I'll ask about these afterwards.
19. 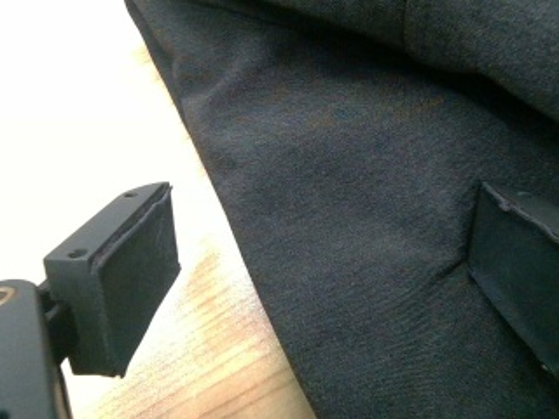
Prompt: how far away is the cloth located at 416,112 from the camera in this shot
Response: About 0.104 m.

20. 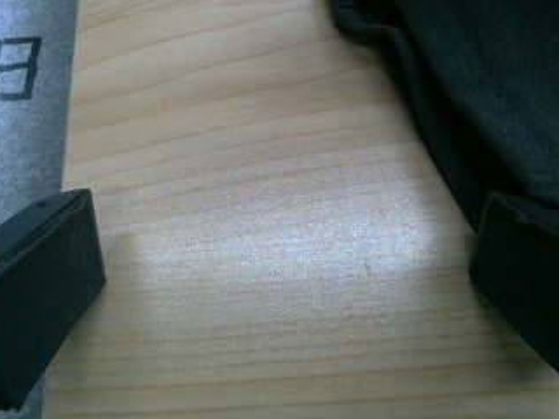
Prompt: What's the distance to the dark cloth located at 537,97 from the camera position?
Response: Roughly 0.103 m from the viewpoint.

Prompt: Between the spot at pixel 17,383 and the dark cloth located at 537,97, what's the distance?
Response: It's about 0.132 m.

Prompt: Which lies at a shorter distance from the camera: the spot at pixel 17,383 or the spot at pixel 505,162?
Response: The spot at pixel 17,383 is closest.

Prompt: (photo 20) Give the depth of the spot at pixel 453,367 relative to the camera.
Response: 0.092 m, roughly.

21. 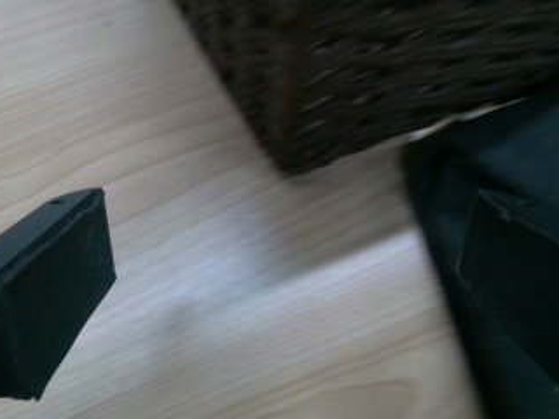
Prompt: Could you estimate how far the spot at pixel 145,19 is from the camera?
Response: That's 0.195 m.

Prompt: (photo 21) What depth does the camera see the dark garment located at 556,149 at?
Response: Roughly 0.134 m.

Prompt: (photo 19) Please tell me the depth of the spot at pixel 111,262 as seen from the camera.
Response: 0.072 m or so.

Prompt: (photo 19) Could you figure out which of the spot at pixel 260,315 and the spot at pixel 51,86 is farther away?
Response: The spot at pixel 51,86.

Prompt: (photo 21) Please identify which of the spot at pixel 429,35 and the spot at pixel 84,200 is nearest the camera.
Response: The closer one is the spot at pixel 84,200.

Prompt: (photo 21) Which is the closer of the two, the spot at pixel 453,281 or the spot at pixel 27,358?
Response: The spot at pixel 27,358 is nearer the lens.

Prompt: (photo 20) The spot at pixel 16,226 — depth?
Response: The depth is 0.066 m.

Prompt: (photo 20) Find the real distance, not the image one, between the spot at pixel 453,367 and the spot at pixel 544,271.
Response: roughly 0.036 m

